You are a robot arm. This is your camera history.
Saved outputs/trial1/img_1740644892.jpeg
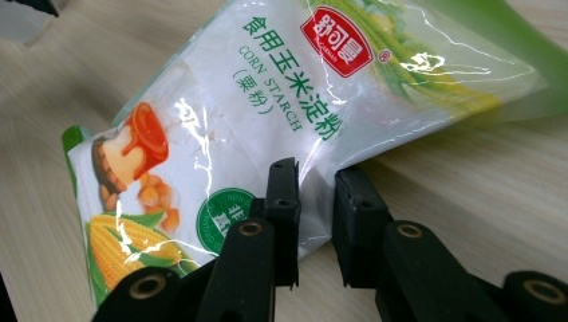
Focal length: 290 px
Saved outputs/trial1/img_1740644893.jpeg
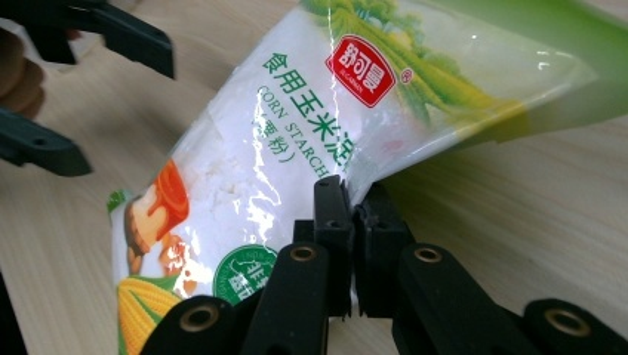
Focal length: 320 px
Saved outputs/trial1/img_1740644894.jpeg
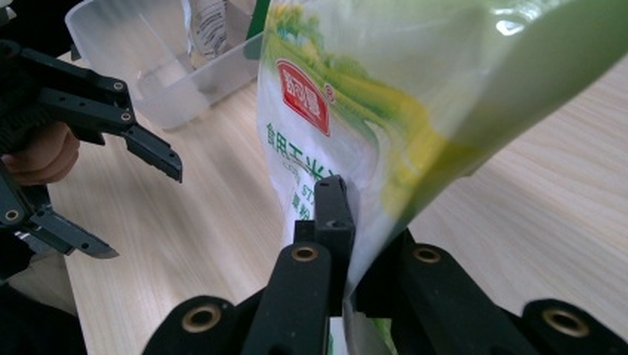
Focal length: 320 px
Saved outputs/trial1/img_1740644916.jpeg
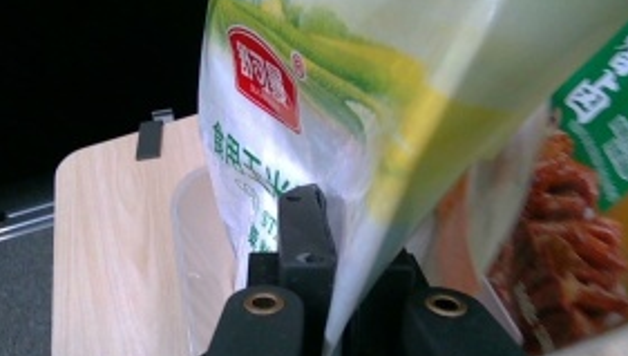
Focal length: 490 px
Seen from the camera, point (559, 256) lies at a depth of 24.3 cm.
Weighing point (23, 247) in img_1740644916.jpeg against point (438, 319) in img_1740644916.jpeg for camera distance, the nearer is point (438, 319) in img_1740644916.jpeg.
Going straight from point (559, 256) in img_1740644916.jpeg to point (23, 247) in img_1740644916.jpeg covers 121.2 cm.
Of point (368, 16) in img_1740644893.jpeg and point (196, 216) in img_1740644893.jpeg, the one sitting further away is point (368, 16) in img_1740644893.jpeg.
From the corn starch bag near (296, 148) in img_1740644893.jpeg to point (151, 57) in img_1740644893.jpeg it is 11.5 cm.
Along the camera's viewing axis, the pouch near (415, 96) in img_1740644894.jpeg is 6.0 cm out.
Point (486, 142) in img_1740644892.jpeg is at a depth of 10.9 cm.
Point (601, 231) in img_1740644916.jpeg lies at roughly 22.6 cm from the camera.
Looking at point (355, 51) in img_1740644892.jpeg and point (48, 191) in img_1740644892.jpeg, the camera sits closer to point (355, 51) in img_1740644892.jpeg.
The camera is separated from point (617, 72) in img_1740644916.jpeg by 25.3 cm.
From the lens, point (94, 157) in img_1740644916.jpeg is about 41.4 cm away.
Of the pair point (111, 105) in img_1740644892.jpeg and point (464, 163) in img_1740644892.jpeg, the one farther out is point (111, 105) in img_1740644892.jpeg.
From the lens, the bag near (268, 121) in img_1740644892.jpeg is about 9.7 cm away.
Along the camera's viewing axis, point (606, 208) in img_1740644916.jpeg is 22.7 cm out.
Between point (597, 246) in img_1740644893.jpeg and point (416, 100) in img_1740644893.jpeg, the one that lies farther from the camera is point (597, 246) in img_1740644893.jpeg.
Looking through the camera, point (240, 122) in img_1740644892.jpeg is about 9.5 cm away.
